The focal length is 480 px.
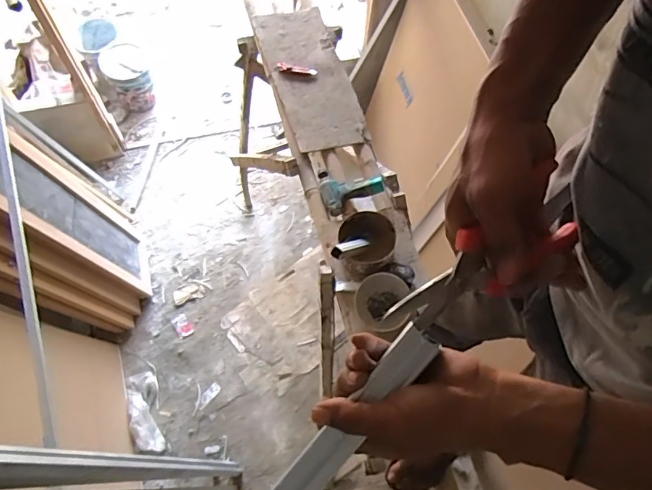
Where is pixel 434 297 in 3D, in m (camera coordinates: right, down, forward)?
(0.081, 0.039, 0.359)

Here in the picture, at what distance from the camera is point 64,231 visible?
227.2cm

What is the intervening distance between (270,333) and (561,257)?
253.5 cm

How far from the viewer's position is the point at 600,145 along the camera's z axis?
0.963 ft

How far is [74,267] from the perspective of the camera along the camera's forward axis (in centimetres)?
228.9

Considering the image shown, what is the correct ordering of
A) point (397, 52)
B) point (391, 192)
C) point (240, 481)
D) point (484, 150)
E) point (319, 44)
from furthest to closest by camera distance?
point (397, 52) → point (240, 481) → point (319, 44) → point (391, 192) → point (484, 150)

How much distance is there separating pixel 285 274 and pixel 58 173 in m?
1.324

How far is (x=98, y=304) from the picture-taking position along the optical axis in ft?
8.229

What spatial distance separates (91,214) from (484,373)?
2.524 meters

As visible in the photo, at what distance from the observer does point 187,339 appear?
2778mm

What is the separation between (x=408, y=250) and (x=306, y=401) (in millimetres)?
1475

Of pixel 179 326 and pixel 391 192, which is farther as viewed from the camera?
pixel 179 326

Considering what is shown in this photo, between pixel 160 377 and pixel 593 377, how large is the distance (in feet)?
8.436

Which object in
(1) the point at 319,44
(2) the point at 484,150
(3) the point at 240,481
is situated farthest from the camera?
(3) the point at 240,481

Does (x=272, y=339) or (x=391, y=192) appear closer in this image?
(x=391, y=192)

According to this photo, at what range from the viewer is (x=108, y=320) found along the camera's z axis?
2.632 m

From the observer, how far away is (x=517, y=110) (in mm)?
347

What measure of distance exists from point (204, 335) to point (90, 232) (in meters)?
0.840

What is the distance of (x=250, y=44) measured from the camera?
1.995m

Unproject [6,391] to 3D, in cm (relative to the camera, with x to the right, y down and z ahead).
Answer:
(-138.1, 63.3, 208.8)

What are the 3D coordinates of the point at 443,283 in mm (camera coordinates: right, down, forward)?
(87, 29, 359)

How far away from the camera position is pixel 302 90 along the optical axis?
1.828 m
